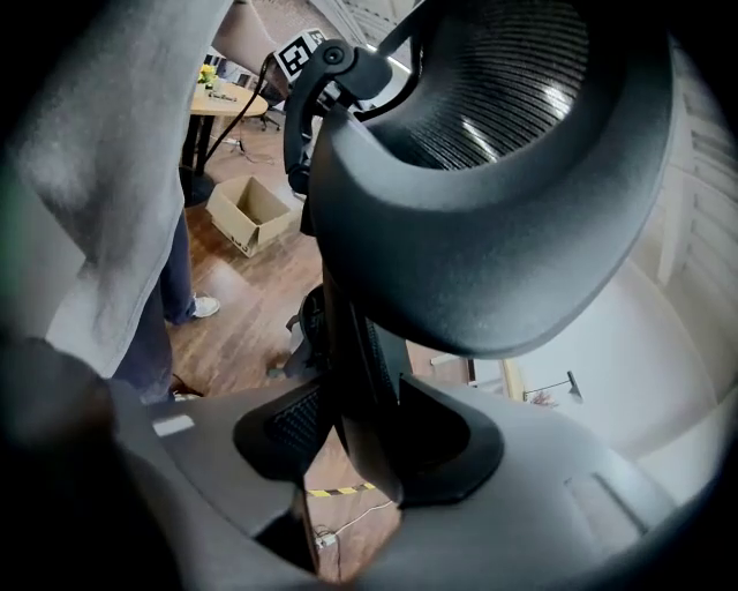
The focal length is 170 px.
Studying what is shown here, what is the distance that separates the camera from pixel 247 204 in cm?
102.1

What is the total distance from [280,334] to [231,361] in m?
0.29

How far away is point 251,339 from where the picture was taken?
0.76 m

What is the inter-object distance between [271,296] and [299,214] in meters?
0.85

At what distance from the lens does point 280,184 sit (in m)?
1.43

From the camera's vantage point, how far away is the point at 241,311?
2.588 ft

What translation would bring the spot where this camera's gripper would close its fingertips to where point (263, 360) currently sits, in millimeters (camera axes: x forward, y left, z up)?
(649, 521, -290)

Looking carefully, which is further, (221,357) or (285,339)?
(285,339)

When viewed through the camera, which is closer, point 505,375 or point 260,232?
point 260,232

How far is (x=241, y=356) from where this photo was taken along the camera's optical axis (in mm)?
697

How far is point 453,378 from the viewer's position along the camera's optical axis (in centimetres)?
172.7

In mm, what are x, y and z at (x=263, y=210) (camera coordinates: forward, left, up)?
(1012, 720, 549)

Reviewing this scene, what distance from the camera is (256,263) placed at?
957mm

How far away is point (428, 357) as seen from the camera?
1653mm

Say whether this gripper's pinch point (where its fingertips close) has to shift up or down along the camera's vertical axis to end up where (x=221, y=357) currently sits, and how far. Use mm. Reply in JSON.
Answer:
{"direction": "down", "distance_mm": 249}

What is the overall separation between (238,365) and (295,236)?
98.1 cm

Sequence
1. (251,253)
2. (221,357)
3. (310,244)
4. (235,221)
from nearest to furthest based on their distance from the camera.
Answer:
(221,357) < (235,221) < (251,253) < (310,244)

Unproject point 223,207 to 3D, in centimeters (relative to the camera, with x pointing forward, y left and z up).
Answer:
(71.5, 78.5, 45.3)

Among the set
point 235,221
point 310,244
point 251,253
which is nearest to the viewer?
point 235,221

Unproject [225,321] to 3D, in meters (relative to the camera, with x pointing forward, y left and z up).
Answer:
(0.713, 0.714, -0.147)

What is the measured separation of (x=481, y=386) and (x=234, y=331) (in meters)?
2.41

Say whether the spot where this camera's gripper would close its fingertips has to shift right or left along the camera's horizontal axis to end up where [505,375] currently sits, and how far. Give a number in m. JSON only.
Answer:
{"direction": "right", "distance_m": 0.988}

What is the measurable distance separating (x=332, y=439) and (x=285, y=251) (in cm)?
120.6

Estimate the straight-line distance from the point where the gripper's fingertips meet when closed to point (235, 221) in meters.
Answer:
1.04

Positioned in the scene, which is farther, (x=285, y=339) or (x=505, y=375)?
(x=505, y=375)

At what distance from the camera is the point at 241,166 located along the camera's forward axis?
1196 millimetres

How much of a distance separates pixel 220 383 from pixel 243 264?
65.6 cm
